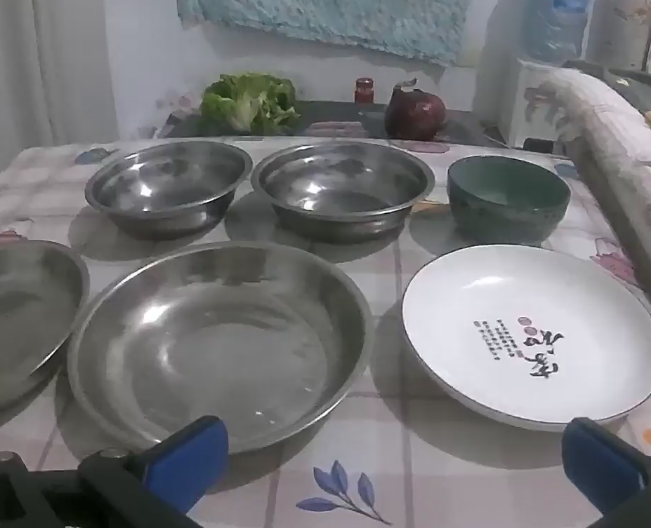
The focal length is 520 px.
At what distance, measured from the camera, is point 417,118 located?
0.770 metres

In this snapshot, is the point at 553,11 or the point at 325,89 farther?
the point at 325,89

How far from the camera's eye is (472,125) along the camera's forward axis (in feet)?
2.985

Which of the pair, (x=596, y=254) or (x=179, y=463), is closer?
(x=179, y=463)

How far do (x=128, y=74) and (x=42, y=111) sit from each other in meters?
0.362

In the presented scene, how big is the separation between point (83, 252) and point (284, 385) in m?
0.264

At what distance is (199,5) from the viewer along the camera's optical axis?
2100 millimetres

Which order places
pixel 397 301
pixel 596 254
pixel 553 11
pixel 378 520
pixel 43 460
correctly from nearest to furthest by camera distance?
1. pixel 378 520
2. pixel 43 460
3. pixel 397 301
4. pixel 596 254
5. pixel 553 11

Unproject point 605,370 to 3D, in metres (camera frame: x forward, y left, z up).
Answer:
(0.315, -0.188, -0.071)

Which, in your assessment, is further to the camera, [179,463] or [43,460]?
[43,460]

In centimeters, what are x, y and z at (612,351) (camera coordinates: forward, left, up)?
(32.7, -20.1, -6.1)

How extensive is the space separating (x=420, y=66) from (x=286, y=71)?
580 millimetres

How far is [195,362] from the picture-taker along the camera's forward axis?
0.342 meters

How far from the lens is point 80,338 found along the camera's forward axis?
317mm

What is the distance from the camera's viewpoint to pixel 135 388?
0.322 meters

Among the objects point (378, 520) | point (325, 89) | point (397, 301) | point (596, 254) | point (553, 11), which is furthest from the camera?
point (325, 89)

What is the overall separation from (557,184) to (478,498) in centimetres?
31.8

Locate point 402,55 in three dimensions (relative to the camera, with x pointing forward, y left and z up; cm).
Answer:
(208.2, -30.2, 88.7)

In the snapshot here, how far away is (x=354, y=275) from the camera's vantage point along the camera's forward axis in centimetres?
42.6

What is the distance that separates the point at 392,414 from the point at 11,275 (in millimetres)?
345

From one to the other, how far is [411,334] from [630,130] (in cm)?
49.9

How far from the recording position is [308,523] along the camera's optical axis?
0.807 ft

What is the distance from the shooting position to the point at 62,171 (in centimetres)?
63.0
